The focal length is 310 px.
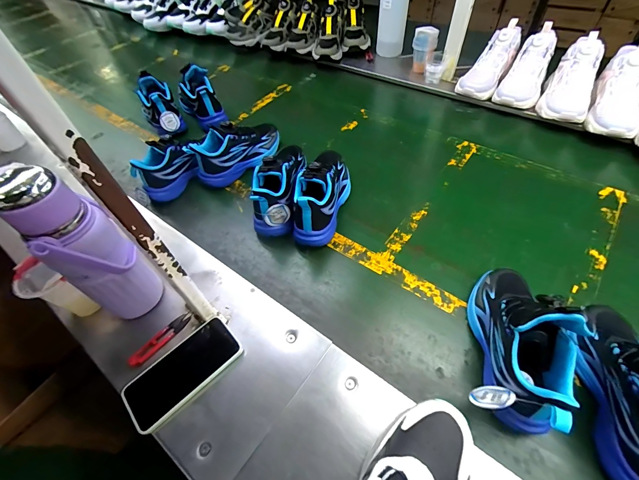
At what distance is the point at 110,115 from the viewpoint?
101.5 centimetres

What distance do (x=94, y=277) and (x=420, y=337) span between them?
18.85 inches

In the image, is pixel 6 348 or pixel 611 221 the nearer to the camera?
pixel 611 221

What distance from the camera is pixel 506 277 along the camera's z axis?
1.560ft

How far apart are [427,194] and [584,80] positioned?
520mm

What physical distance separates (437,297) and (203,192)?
0.569 m

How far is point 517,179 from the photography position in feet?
2.226

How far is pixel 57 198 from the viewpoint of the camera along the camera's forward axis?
1.123 feet

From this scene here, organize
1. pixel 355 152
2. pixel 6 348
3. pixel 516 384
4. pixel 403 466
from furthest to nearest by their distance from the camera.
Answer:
pixel 6 348 > pixel 355 152 > pixel 516 384 > pixel 403 466

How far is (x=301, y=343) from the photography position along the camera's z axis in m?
0.470

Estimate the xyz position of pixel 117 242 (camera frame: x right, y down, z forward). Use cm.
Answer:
(-27.5, 0.4, 42.1)

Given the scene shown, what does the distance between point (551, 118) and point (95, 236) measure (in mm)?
987

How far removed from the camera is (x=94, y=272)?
410 millimetres

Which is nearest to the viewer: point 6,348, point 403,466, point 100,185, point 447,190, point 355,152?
point 100,185

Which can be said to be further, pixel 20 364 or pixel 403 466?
pixel 20 364

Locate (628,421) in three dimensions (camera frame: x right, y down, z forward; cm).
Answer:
(34.3, 20.2, 34.3)

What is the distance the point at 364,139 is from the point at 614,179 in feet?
2.088

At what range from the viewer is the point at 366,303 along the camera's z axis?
522mm

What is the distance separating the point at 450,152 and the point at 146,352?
0.764m

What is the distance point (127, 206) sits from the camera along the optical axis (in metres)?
0.298

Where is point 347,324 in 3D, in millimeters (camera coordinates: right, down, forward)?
(45, 137, 502)

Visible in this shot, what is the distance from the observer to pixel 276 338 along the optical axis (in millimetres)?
475

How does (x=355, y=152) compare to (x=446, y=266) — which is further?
(x=355, y=152)
